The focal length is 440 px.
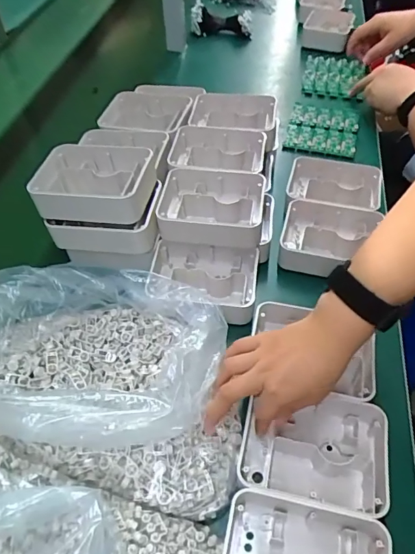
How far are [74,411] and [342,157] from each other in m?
0.56

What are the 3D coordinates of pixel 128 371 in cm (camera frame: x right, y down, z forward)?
(-8.4, 9.9, 46.2)

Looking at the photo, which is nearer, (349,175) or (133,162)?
(133,162)

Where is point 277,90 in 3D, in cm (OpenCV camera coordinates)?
(13.5, -36.0, 84.4)

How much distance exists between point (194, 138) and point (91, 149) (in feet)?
0.53

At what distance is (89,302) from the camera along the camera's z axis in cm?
50.6

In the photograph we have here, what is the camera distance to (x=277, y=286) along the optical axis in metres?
0.57

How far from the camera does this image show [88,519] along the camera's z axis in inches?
11.84

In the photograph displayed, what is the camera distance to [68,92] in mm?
772

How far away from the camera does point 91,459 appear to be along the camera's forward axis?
15.11 inches

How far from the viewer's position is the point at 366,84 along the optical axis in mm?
771

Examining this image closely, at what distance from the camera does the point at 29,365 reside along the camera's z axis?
45.3cm

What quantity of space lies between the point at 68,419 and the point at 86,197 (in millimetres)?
228

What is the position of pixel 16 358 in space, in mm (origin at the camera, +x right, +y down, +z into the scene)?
(-198, 85, 453)

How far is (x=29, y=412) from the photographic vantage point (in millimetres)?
363

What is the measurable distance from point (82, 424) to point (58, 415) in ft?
0.07

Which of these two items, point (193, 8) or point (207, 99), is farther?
point (193, 8)

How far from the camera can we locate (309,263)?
0.54 meters

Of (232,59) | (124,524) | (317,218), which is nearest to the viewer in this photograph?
(124,524)

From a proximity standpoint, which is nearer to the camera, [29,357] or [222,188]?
[29,357]

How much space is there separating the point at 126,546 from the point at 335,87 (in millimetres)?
823

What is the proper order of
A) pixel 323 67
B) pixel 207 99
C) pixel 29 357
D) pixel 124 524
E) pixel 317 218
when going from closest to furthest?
pixel 124 524, pixel 29 357, pixel 317 218, pixel 207 99, pixel 323 67

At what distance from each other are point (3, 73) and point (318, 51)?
72.5 centimetres
